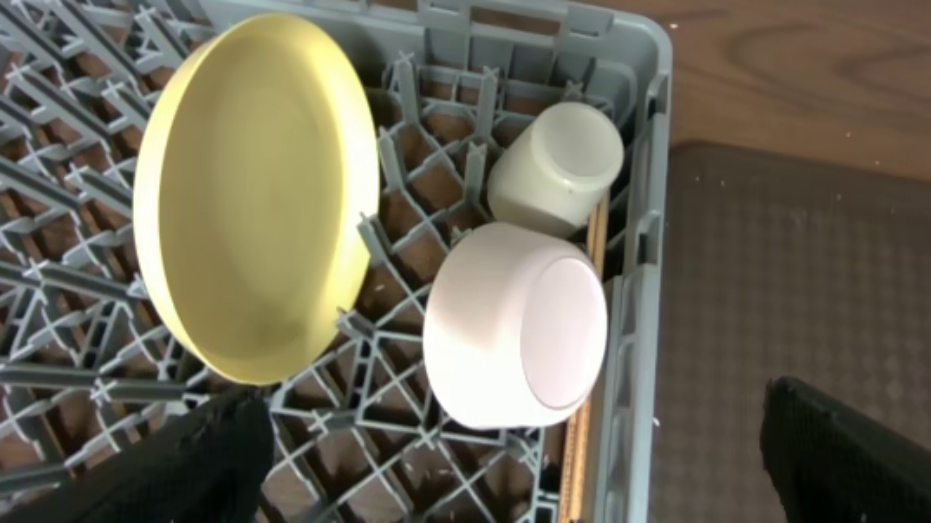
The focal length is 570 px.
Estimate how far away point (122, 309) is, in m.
0.35
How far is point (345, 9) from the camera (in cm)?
38.8
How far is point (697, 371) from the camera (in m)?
0.39
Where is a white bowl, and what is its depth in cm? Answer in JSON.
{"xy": [515, 324], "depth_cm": 27.1}
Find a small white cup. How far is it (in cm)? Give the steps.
Pixel: (555, 168)
Endpoints: (513, 142), (601, 200)
Span in the image = √((601 − 513)² + (200 − 142)²) = 105 px
Real span ≈ 6.3 cm
Distance from the camera = focal length × real span / span in the image = 570 × 6.3 / 105 = 34.2 cm
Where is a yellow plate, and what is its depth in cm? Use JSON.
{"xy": [257, 196], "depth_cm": 29.2}
